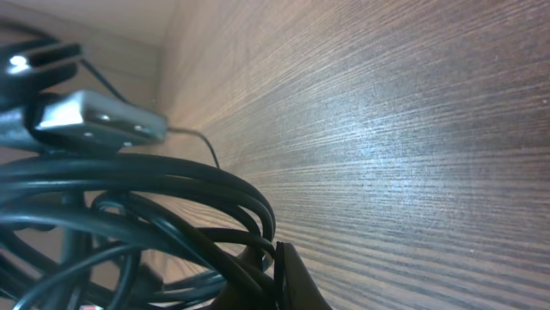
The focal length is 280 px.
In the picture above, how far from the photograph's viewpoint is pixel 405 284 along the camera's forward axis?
14.4 cm

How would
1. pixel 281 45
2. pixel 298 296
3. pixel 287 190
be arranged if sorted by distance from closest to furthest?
pixel 298 296 < pixel 287 190 < pixel 281 45

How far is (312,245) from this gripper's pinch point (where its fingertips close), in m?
0.120

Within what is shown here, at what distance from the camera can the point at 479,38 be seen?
126 mm

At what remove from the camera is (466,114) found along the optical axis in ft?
0.418

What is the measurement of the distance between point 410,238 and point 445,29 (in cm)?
10.8

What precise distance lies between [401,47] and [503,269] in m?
0.119

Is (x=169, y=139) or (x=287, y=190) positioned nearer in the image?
(x=287, y=190)

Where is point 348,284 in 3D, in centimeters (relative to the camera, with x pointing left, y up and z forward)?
(-4.8, -8.2, 17.5)

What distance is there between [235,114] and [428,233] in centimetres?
26.0

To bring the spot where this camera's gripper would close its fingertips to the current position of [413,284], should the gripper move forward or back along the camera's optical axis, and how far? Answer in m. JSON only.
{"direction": "forward", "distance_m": 0.045}

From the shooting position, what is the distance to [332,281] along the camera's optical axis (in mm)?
186

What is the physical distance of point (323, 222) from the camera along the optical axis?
19.9cm

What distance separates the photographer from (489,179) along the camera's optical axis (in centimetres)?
11.8

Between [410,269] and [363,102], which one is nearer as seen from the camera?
[410,269]

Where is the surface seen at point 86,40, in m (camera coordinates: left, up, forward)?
(0.550, 0.336, 0.816)

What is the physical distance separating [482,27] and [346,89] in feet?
0.267

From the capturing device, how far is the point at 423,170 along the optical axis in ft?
0.465

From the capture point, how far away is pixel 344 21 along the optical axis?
0.200 metres

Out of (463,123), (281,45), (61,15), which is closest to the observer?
(463,123)

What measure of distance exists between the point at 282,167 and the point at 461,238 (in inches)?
5.86

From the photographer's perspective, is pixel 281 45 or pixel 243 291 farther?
pixel 281 45

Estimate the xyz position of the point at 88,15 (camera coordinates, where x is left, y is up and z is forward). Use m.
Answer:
(0.519, 0.389, 0.778)

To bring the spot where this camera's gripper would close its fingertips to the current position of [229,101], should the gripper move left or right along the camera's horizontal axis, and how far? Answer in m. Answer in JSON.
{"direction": "left", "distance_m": 0.055}

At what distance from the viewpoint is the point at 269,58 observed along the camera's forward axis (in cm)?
28.7

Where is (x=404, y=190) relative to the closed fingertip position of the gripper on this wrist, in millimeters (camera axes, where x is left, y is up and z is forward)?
(-71, 15, 55)

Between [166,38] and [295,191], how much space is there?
76.8 cm
